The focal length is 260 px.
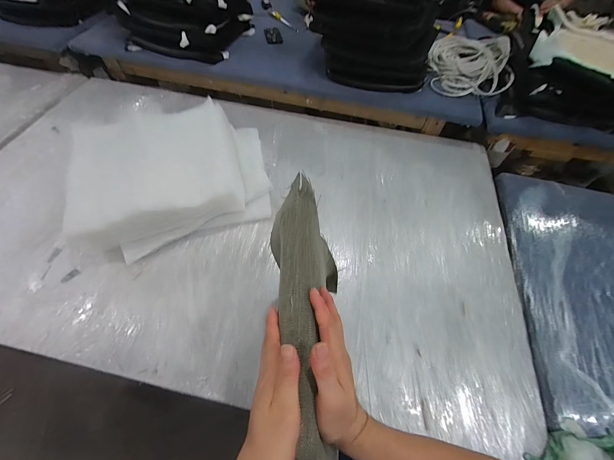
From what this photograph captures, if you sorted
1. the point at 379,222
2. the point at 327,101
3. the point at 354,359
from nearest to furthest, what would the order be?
the point at 354,359, the point at 379,222, the point at 327,101

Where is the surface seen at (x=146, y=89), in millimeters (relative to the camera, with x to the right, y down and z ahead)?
(-817, -714, 1321)

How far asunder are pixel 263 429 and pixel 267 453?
19 millimetres

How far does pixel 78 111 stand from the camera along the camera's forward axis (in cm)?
119.4

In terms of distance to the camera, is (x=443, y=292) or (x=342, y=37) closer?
(x=443, y=292)

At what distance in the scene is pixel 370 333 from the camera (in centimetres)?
74.8

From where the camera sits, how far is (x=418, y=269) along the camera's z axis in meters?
0.851

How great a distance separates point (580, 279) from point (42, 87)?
2362 mm

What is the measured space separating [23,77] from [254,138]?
1.251 meters

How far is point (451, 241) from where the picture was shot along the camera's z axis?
0.908m

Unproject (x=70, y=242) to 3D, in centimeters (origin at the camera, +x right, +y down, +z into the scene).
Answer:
(-75.4, 4.0, 82.8)

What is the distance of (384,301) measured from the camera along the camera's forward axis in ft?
2.607

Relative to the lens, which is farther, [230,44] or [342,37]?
[230,44]

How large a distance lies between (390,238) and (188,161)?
0.767m

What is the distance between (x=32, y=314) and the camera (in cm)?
75.4

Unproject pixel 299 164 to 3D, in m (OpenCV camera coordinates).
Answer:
(-0.030, -0.272, 1.078)

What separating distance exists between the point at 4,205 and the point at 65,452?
998 millimetres

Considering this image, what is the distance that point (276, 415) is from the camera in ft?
0.847

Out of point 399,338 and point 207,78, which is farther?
point 207,78

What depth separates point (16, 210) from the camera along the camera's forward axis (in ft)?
3.075

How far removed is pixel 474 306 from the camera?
30.79 inches

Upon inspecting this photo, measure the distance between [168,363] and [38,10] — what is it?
5.889 feet

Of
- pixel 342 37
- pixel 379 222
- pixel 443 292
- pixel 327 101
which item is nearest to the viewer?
pixel 443 292
